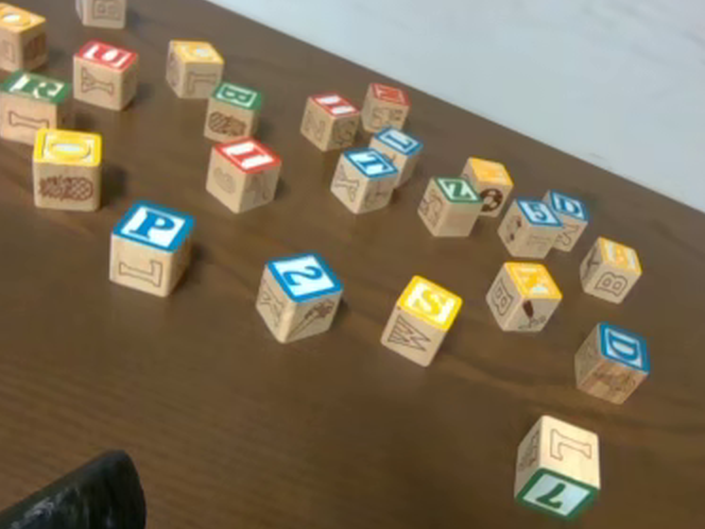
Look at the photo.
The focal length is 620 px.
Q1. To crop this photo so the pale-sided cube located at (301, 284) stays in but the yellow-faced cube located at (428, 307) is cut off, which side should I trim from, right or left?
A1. right

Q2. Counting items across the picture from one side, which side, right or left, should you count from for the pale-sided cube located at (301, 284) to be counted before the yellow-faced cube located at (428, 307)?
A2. left

